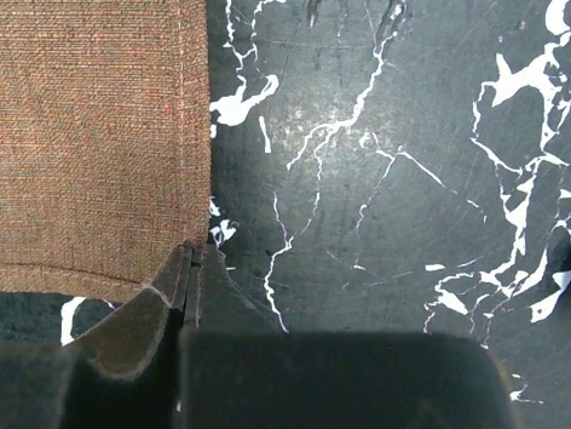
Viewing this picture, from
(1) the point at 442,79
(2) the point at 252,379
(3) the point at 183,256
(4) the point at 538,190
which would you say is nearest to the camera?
(2) the point at 252,379

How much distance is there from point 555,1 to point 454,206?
2.50 inches

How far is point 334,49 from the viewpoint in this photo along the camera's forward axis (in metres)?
0.147

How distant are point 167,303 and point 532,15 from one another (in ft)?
0.415

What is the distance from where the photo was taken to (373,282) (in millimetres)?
183

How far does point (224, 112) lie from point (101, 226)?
52mm

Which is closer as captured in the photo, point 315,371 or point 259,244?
point 315,371

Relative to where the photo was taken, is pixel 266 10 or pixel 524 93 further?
pixel 524 93

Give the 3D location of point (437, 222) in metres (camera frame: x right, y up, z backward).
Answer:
(0.048, -0.002, -0.176)

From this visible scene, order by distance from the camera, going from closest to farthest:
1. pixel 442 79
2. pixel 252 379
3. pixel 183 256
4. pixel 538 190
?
pixel 252 379, pixel 183 256, pixel 442 79, pixel 538 190

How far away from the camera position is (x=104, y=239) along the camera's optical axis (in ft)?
0.523

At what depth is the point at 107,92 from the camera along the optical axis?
0.462ft

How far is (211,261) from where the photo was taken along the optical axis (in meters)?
0.128

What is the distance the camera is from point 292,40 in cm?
14.4

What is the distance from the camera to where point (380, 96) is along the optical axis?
6.09 inches

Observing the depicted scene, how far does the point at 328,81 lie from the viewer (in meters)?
0.151

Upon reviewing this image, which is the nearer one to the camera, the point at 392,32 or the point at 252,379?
the point at 252,379

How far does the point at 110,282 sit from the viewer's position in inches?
6.54

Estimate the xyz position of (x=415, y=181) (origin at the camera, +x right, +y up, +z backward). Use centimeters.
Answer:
(3.9, 1.0, -16.8)

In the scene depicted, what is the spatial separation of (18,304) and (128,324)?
4.16 inches

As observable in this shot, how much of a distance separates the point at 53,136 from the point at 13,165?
16mm

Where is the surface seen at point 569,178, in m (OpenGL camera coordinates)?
(0.088, 0.011, -0.174)

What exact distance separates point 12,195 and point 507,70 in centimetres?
14.9
